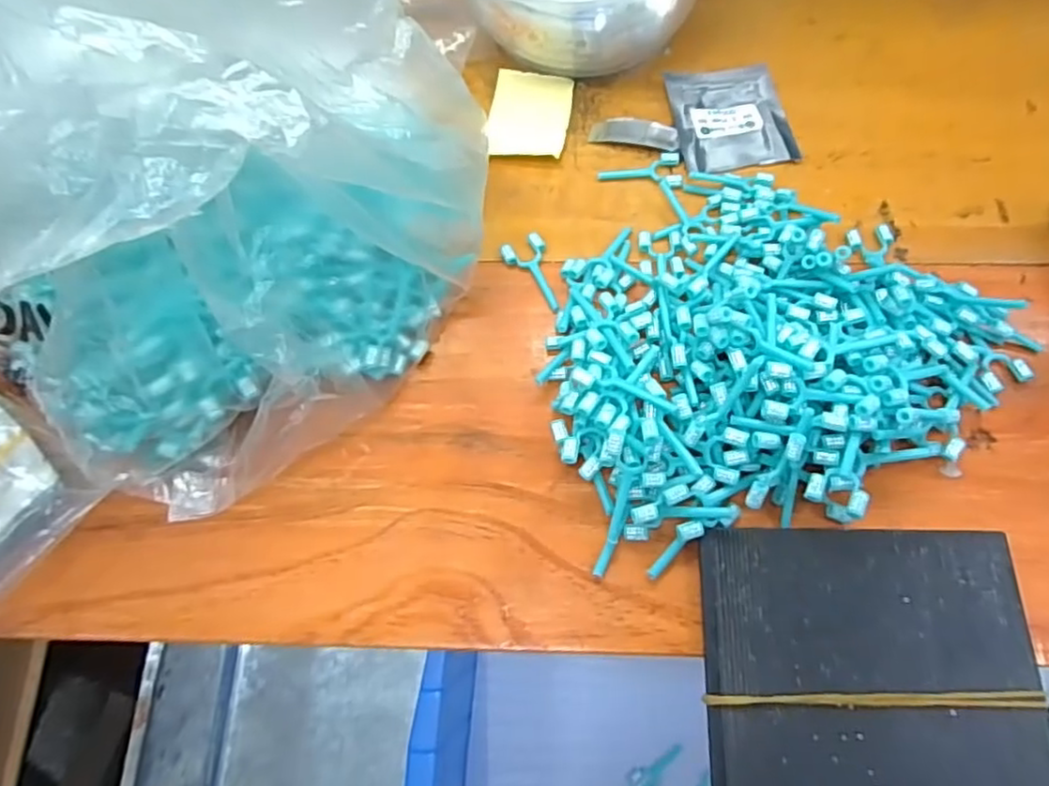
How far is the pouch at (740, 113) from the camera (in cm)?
28.5
